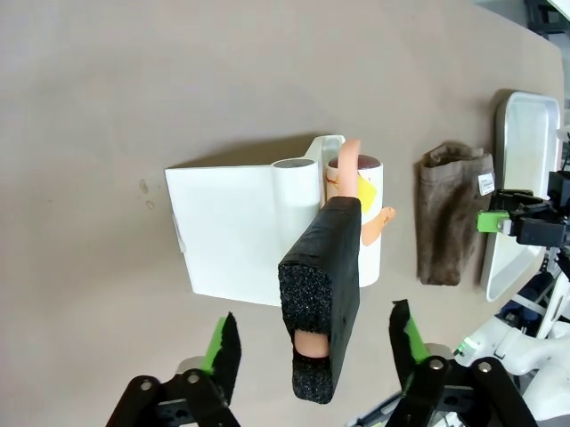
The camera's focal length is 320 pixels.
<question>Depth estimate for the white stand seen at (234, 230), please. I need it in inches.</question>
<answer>8.4 in</answer>
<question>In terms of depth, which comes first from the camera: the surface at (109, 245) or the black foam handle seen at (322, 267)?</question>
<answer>the black foam handle seen at (322, 267)</answer>
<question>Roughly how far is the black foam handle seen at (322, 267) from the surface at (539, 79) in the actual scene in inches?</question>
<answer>25.5 in</answer>
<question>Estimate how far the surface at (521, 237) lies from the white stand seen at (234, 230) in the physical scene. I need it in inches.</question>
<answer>11.8 in</answer>
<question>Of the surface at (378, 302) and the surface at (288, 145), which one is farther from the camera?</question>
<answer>the surface at (378, 302)</answer>
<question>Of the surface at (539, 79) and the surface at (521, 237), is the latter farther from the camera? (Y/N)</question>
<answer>N</answer>
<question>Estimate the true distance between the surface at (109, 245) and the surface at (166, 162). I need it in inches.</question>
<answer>2.9 in</answer>
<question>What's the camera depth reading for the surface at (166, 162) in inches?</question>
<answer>8.5 in</answer>
